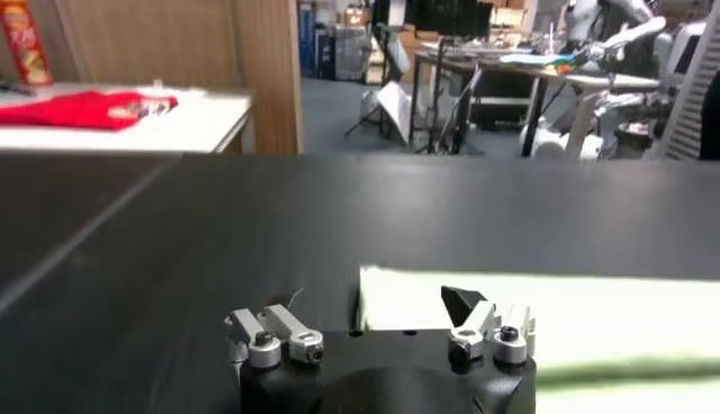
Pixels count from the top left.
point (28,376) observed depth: 21.4 centimetres
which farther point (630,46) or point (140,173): point (630,46)
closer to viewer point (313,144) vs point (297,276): point (297,276)
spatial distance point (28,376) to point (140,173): 31.6 centimetres
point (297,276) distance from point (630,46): 279.6 centimetres
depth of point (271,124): 110.3 centimetres
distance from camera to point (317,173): 50.0 centimetres
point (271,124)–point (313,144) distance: 208.8 centimetres
